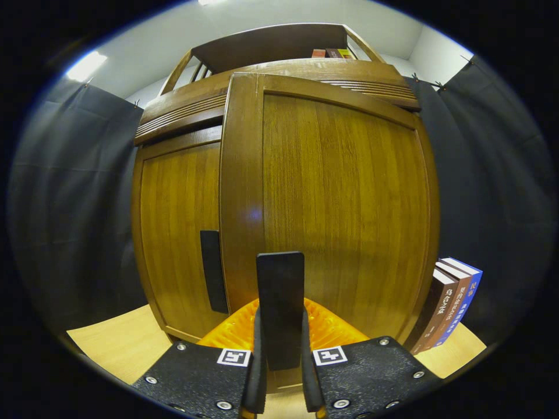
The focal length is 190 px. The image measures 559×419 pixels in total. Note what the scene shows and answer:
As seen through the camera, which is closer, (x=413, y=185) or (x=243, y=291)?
(x=243, y=291)

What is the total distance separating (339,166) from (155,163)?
0.332 metres

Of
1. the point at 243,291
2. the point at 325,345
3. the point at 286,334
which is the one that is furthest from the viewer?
the point at 243,291

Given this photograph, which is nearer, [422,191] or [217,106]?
[422,191]

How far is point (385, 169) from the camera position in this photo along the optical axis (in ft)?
0.632

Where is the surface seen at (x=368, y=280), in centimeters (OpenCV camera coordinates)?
(10.9, 9.7, 19.2)

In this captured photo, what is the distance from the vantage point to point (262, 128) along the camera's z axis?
0.531ft

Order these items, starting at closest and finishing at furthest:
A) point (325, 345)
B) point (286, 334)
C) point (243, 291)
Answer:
point (325, 345)
point (286, 334)
point (243, 291)

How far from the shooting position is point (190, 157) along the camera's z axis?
284 millimetres

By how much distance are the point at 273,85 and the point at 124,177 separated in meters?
1.151

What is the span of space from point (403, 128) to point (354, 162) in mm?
120

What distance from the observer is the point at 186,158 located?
28.6 centimetres

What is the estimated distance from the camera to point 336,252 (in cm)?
18.4

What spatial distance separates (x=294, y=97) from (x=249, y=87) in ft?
0.167

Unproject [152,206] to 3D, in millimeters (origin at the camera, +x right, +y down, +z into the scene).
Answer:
(-244, -7, 297)

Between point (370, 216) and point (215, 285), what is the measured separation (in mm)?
230

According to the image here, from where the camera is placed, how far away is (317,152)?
17.8 cm

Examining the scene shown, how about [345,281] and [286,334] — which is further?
[345,281]

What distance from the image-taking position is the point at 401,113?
7.68 inches

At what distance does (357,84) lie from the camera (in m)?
0.217

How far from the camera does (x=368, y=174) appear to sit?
0.189m

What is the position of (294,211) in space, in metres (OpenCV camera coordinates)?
(0.014, 0.002, 0.174)

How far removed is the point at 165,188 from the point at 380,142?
351 millimetres
